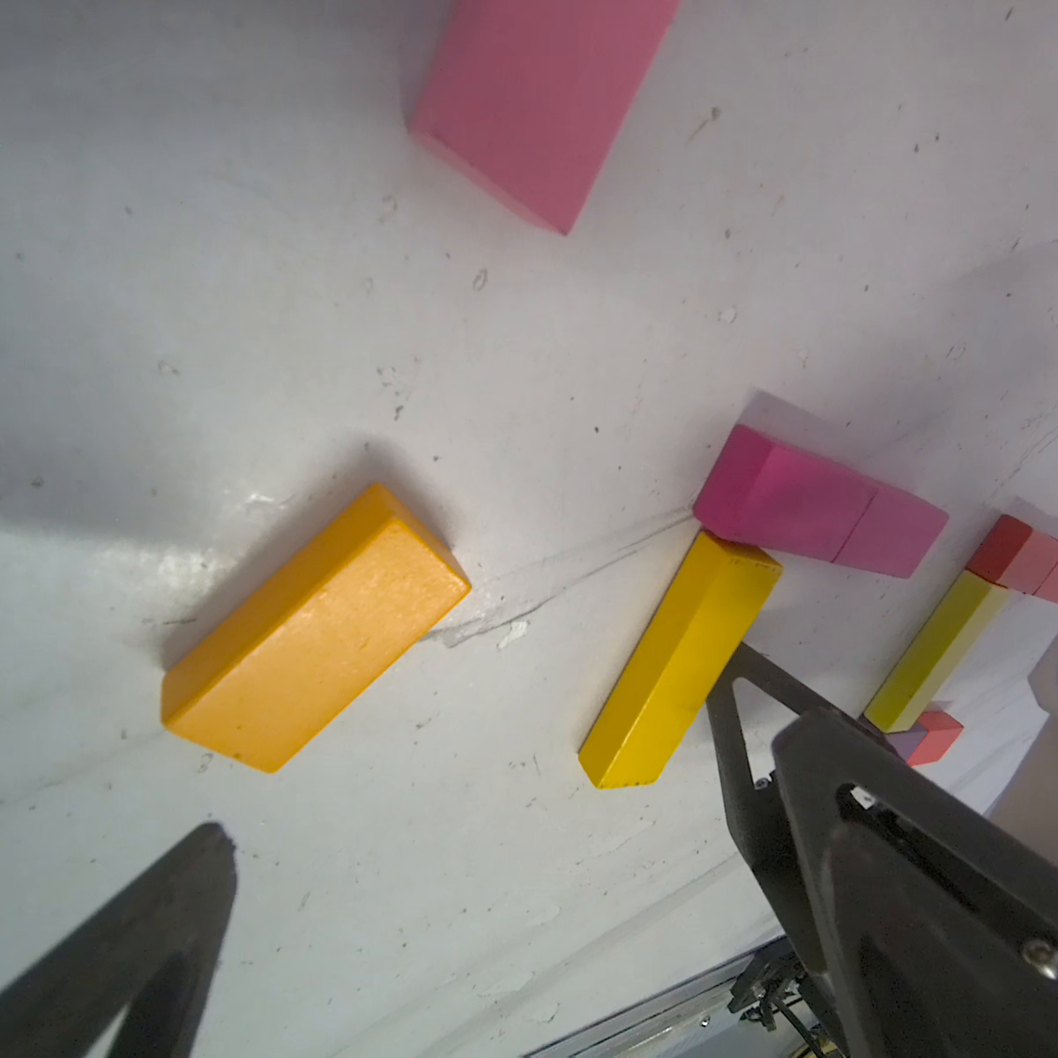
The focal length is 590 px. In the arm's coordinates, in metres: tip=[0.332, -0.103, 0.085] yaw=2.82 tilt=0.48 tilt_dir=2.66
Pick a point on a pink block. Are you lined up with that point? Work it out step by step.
Pink block: at (535, 78)
Spot straight below the gripper: (430, 642)
Error right in the image ≈ 0.027 m
Error up in the image ≈ 0.101 m
Image right, in the arm's axes = (cos(yaw), sin(yaw)) = (cos(2.82), sin(2.82)) = (-0.949, 0.316)
Image up, in the arm's axes = (-sin(yaw), cos(yaw)) = (-0.316, -0.949)
Move = error right × image right + error up × image up = 0.027 × (-0.949, 0.316) + 0.101 × (-0.316, -0.949) = (-0.058, -0.087) m
Goal = tip + move = (0.332, -0.103) + (-0.058, -0.087) = (0.274, -0.190) m
Length of the move = √((-0.058)² + (-0.087)²) = 0.105 m
Lined up (within 0.02 m)? 0.105 ≥ 0.02, so no
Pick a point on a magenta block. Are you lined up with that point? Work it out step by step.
Magenta block: at (899, 526)
Spot straight below the gripper: (430, 642)
Error right in the image ≈ 0.171 m
Error up in the image ≈ -0.019 m (measured parallel to the ground, though from here the point appears above the landing spot)
Image right, in the arm's axes = (cos(yaw), sin(yaw)) = (cos(2.82), sin(2.82)) = (-0.949, 0.316)
Image up, in the arm's axes = (-sin(yaw), cos(yaw)) = (-0.316, -0.949)
Move = error right × image right + error up × image up = 0.171 × (-0.949, 0.316) + (-0.019) × (-0.316, -0.949) = (-0.156, 0.072) m
Goal = tip + move = (0.332, -0.103) + (-0.156, 0.072) = (0.176, -0.031) m
Length of the move = √((-0.156)² + 0.072²) = 0.172 m
Lined up (within 0.02 m)? 0.172 ≥ 0.02, so no
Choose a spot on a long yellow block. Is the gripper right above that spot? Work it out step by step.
Long yellow block: at (970, 604)
Spot straight below the gripper: (430, 642)
Error right in the image ≈ 0.269 m
Error up in the image ≈ -0.093 m (measured parallel to the ground, though from here the point appears above the landing spot)
Image right, in the arm's axes = (cos(yaw), sin(yaw)) = (cos(2.82), sin(2.82)) = (-0.949, 0.316)
Image up, in the arm's axes = (-sin(yaw), cos(yaw)) = (-0.316, -0.949)
Move = error right × image right + error up × image up = 0.269 × (-0.949, 0.316) + (-0.093) × (-0.316, -0.949) = (-0.226, 0.173) m
Goal = tip + move = (0.332, -0.103) + (-0.226, 0.173) = (0.106, 0.070) m
Length of the move = √((-0.226)² + 0.173²) = 0.285 m
Lined up (within 0.02 m)? 0.285 ≥ 0.02, so no
